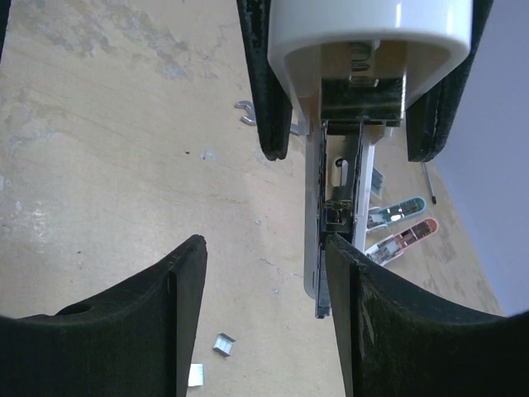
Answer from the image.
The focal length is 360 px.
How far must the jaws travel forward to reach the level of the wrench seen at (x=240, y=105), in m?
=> 0.281 m.
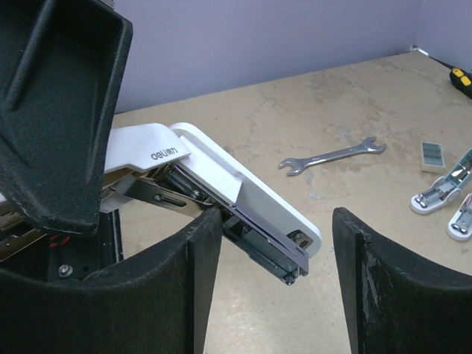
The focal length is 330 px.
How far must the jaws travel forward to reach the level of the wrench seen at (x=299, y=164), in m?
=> 0.235 m.
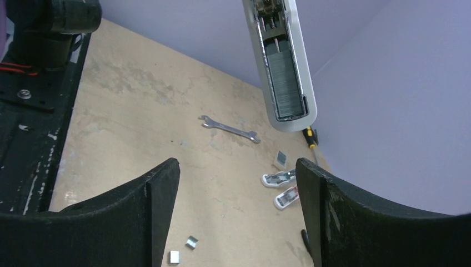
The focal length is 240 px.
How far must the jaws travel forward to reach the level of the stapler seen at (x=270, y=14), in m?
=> 0.045 m.
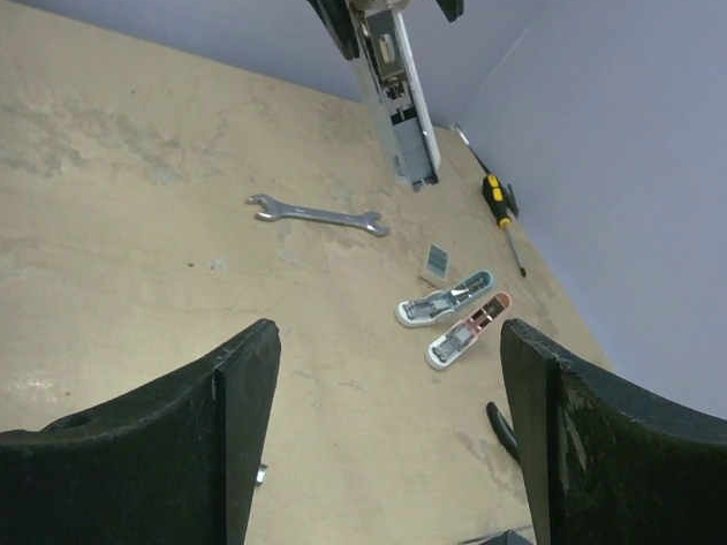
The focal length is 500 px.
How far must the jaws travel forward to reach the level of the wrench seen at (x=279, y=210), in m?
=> 0.296 m.
